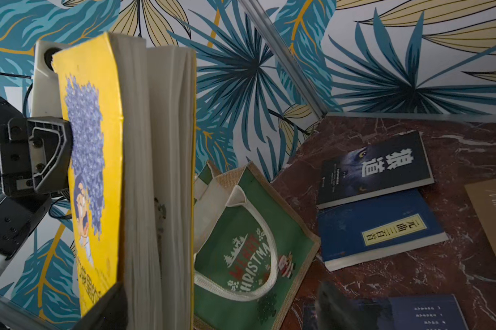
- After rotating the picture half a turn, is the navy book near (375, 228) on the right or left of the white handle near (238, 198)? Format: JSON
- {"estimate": "left"}
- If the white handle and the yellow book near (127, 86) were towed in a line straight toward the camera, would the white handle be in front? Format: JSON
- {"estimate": "no"}
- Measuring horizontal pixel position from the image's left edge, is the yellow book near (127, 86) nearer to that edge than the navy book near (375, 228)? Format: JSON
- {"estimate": "yes"}
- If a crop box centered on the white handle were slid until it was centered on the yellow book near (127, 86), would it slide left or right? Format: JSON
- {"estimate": "left"}
